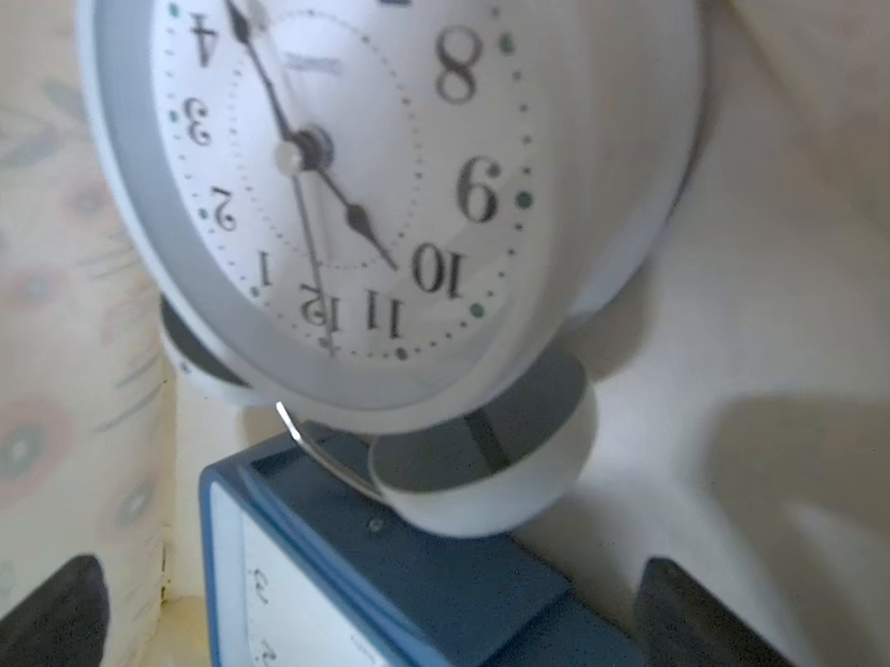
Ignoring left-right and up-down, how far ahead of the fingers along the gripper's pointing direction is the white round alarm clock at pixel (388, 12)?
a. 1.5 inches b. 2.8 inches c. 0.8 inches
c
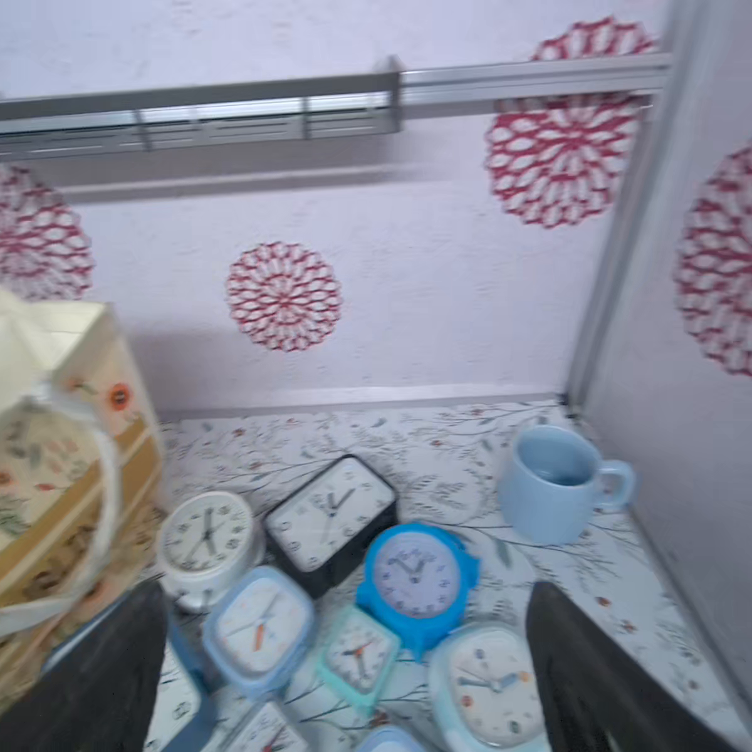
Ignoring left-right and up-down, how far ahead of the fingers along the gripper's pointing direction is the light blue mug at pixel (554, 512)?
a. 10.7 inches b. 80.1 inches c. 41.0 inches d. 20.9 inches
a
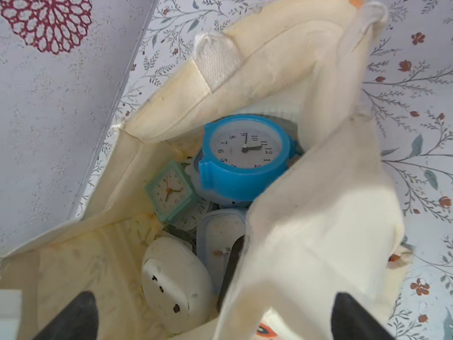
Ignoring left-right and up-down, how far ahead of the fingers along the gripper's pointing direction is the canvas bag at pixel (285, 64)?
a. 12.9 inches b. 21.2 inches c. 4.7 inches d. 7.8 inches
d
